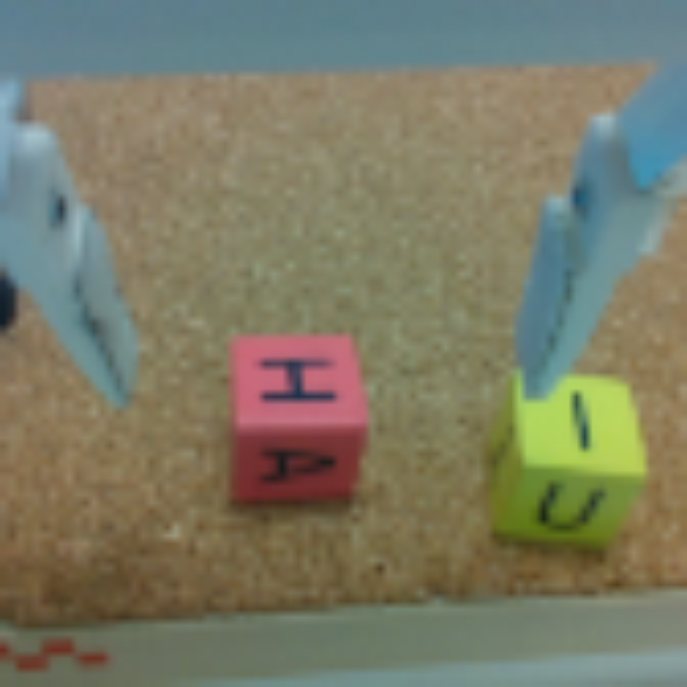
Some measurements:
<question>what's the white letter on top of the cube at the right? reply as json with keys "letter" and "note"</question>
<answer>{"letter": "I", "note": "the letter is black, not white"}</answer>
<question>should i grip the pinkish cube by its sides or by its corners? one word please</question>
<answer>sides</answer>
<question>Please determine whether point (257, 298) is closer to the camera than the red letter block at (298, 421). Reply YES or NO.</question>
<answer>NO</answer>
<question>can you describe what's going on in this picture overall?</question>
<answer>a two-fingered gripper is reaching over a speckled brown, cork-like surface with its jaws open wide. a couple of colourful lettered cubes sit on the surface, and one of the fingertips overlaps a cube in the view. the image is pretty blurry, with a blue-grey area along the top.</answer>
